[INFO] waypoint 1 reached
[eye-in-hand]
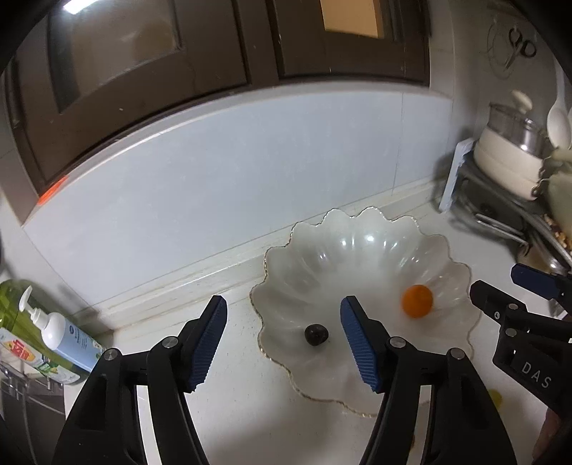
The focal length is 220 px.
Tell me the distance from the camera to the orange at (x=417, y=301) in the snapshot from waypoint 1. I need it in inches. Roughly 9.3 in from the viewpoint.
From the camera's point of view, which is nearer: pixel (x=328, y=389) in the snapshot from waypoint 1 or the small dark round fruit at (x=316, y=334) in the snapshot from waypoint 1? Pixel (x=328, y=389) in the snapshot from waypoint 1.
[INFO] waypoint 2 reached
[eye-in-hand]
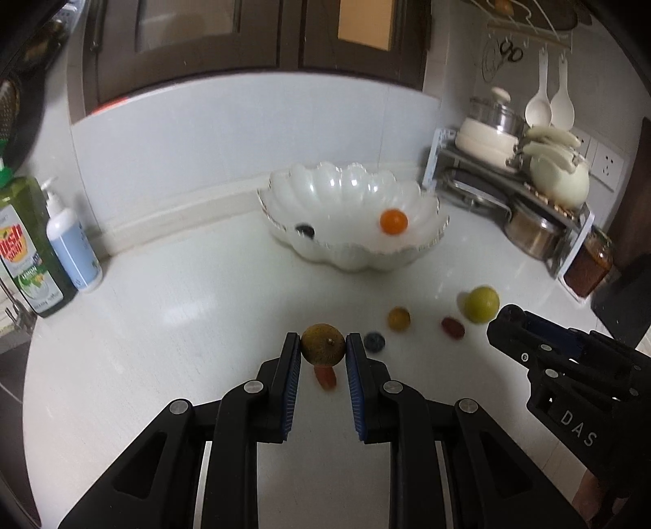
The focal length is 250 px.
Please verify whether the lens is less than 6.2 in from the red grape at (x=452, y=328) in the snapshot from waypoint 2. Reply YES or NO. NO
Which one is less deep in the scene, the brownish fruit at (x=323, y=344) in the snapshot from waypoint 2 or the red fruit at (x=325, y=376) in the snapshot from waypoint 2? The brownish fruit is nearer.
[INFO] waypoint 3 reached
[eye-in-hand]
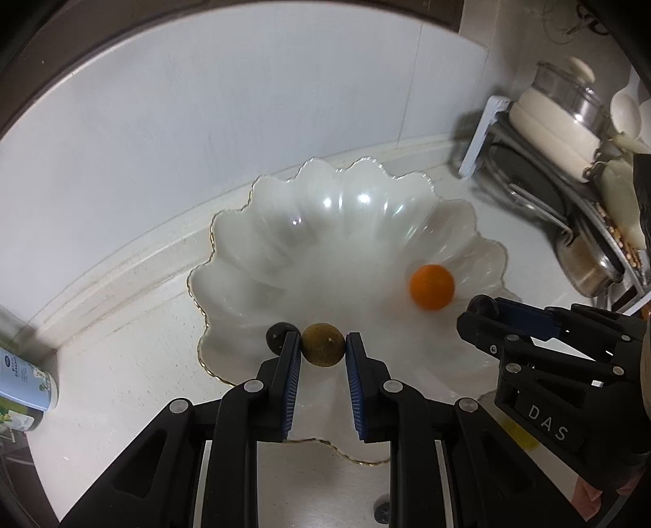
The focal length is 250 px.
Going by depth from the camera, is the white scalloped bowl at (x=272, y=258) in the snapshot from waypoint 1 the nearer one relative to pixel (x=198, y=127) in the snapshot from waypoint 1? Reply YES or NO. NO
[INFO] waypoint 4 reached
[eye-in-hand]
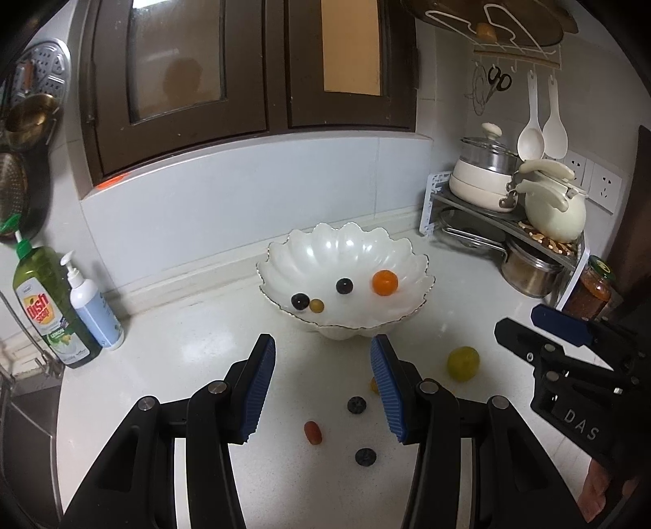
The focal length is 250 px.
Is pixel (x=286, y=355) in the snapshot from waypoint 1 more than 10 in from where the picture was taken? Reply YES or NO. NO
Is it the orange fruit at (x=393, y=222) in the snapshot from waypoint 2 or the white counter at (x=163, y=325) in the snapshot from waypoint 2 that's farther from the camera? The orange fruit is the more distant one.
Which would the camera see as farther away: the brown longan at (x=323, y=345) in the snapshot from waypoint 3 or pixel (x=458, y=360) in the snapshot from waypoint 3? I'd go with pixel (x=458, y=360) in the snapshot from waypoint 3.
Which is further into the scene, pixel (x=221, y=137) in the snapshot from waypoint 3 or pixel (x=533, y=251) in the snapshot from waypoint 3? It's pixel (x=533, y=251) in the snapshot from waypoint 3.
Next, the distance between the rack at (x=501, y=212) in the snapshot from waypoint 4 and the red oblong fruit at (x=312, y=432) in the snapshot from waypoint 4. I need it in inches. 21.2 in or so.
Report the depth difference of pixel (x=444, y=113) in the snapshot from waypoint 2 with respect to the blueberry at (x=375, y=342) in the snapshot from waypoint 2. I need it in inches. Approximately 10.5 in.
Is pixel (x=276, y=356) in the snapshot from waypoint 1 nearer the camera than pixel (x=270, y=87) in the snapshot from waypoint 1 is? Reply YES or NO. YES
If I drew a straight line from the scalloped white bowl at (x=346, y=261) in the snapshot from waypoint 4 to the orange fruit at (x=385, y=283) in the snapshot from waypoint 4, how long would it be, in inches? Estimated: 4.5 in.
